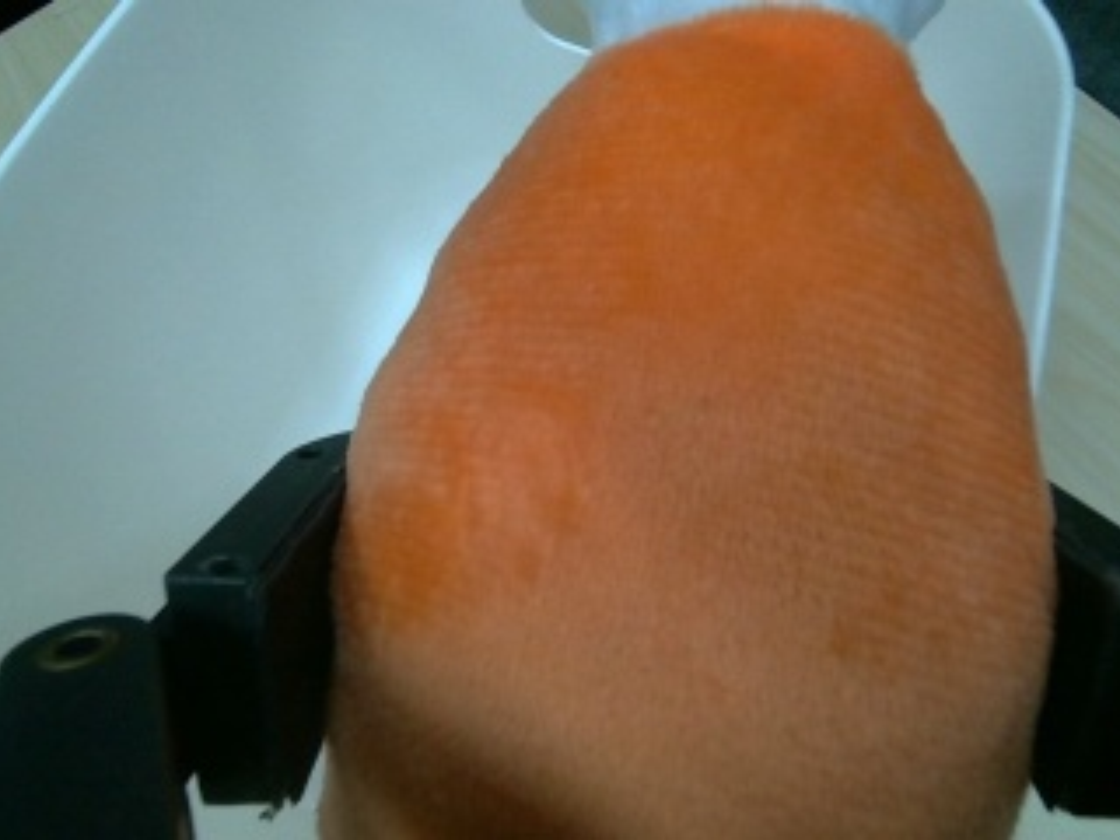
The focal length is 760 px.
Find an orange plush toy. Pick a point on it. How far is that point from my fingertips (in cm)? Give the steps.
Where the fingertips would meet: at (625, 464), depth ~ 11.2 cm
Orange plush toy: at (701, 474), depth ~ 6.5 cm
Ahead = object depth - fingertip depth = 6.5 - 11.2 = -4.7 cm
Right of the fingertips ~ 0.3 cm
Down from the fingertips ~ -0.2 cm
Distance = sqrt(ahead**2 + right**2 + down**2) = sqrt((-4.7)**2 + 0.3**2 + (-0.2)**2) = 4.7 cm
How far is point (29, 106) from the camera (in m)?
0.325
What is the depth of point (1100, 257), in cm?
30.4
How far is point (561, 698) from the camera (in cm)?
6.3
